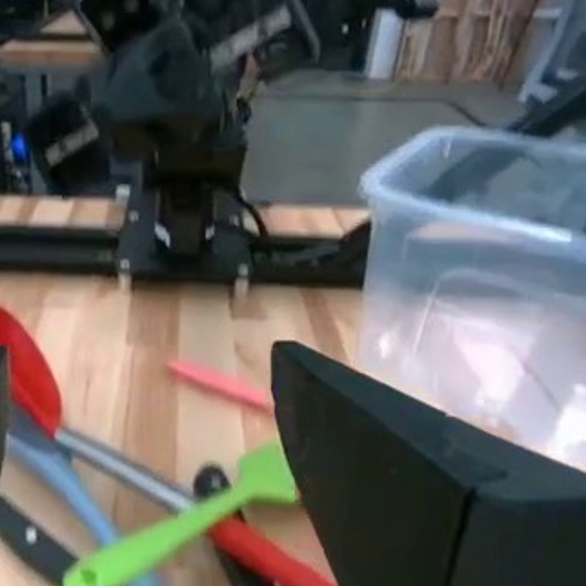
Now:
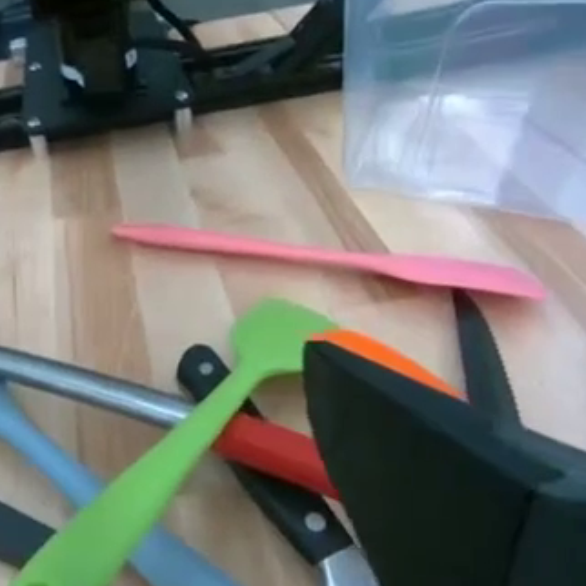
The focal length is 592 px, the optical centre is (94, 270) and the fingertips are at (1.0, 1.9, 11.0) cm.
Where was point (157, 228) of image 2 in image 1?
[203, 370]
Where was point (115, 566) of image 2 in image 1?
[119, 584]
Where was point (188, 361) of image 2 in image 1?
[204, 474]
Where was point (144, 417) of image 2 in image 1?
[162, 503]
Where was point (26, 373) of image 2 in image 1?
[85, 451]
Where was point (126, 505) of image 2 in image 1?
[136, 550]
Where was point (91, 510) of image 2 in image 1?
[111, 549]
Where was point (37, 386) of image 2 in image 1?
[92, 463]
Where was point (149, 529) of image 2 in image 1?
[149, 572]
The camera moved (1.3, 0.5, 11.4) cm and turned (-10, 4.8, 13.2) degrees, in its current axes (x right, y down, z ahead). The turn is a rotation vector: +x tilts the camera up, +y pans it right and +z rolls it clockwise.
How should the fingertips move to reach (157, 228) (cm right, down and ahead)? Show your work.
Match in image 1: (203, 370)
Lens distortion: small, but there's too little parallax to triangulate reliably
Depth by eye ≈ 33.7 cm
Right of the camera = (x - centre x) × depth / focal length = (157 - 94) × 33.7 / 592 = 3.6 cm
Down from the camera = (y - centre y) × depth / focal length = (228 - 270) × 33.7 / 592 = -2.4 cm
From the fingertips = (right, down, depth) - fingertips = (3.6, -2.4, 33.7) - (1.0, 1.9, 11.0) = (2.6, -4.3, 22.7) cm
Between the fingers? no
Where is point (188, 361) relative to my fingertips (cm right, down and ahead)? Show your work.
Match in image 1: (204, 474)
Lens distortion: small, but there's too little parallax to triangulate reliably
Depth by eye ≈ 25.0 cm
Right of the camera = (x - centre x) × depth / focal length = (188 - 94) × 25.0 / 592 = 4.0 cm
Down from the camera = (y - centre y) × depth / focal length = (361 - 270) × 25.0 / 592 = 3.8 cm
From the fingertips = (right, down, depth) - fingertips = (4.0, 3.8, 25.0) - (1.0, 1.9, 11.0) = (3.0, 1.9, 14.0) cm
Between the fingers? no
